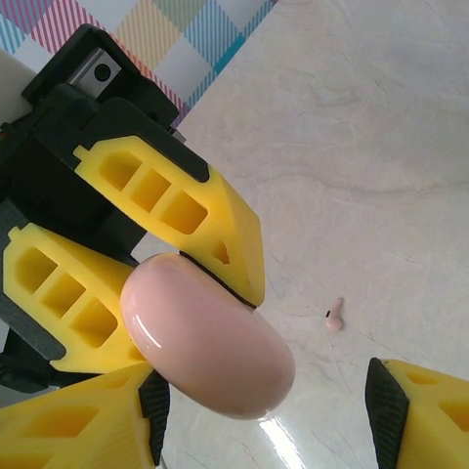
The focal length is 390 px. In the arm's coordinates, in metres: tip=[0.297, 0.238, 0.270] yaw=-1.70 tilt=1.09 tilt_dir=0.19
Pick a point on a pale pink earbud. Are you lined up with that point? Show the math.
Pale pink earbud: pixel (334, 321)
Where the gripper would land, going straight down: (267, 380)
Gap right in the picture ~ -0.078 m, ignoring height (the point only appears right of the landing spot because of the viewpoint)
Gap up in the picture ~ 0.101 m
Picture right, in the arm's axes = (cos(yaw), sin(yaw)) = (cos(-1.70), sin(-1.70)) = (-0.129, -0.992)
Picture up, in the arm's axes = (-sin(yaw), cos(yaw)) = (0.992, -0.129)
Move = gap right * picture right + gap up * picture up = -0.078 * (-0.129, -0.992) + 0.101 * (0.992, -0.129) = (0.110, 0.064) m
New position = tip + move = (0.297, 0.238) + (0.110, 0.064) = (0.407, 0.302) m
Length of the move = sqrt(0.110**2 + 0.064**2) = 0.127 m
Lined up (within 0.02 m)? 0.127 >= 0.02, so no
